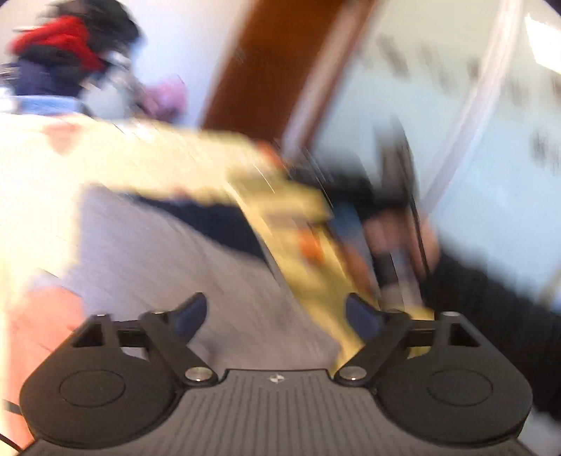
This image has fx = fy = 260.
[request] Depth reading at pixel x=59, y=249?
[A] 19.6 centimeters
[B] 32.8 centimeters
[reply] A
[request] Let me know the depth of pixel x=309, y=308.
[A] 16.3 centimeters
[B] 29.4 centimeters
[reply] B
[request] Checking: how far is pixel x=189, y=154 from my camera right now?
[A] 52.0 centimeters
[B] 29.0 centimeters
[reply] A
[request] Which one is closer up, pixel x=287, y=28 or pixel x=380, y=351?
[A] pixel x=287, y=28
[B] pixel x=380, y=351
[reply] B
